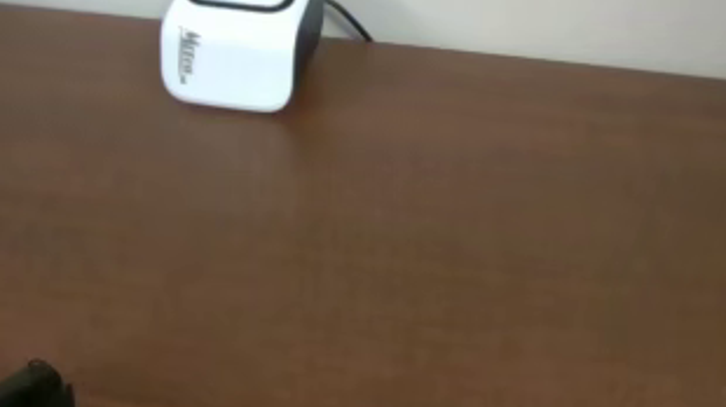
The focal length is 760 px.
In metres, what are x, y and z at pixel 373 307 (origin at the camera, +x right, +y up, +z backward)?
(0.006, -0.048, -0.364)

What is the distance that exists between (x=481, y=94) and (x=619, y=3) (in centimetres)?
14.6

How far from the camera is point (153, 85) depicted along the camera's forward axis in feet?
1.80

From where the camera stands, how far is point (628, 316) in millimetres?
360

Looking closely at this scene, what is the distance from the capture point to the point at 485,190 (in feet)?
1.47

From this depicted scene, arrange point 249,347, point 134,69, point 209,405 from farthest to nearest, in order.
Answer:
point 134,69 > point 249,347 > point 209,405

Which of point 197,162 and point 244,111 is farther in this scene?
point 244,111

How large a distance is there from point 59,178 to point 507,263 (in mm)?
256

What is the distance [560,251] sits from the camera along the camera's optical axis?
0.40m

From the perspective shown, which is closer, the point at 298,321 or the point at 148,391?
the point at 148,391

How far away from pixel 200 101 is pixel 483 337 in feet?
0.89

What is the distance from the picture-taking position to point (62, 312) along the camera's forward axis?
0.36 metres

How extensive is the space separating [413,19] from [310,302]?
33.1 cm

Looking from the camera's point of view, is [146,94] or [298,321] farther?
[146,94]

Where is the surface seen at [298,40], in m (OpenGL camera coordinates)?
(-0.042, 0.109, -0.507)

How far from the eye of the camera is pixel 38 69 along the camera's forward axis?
22.16 inches

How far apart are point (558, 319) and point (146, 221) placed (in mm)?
219

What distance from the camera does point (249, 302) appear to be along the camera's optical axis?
36.5 cm

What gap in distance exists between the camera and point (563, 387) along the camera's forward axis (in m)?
0.33

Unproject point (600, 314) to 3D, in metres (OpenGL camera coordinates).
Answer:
(0.114, -0.053, -0.361)

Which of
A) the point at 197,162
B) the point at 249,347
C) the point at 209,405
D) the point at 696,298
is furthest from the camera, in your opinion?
the point at 197,162

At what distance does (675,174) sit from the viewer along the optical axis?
469 mm

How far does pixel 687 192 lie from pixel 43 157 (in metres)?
0.39
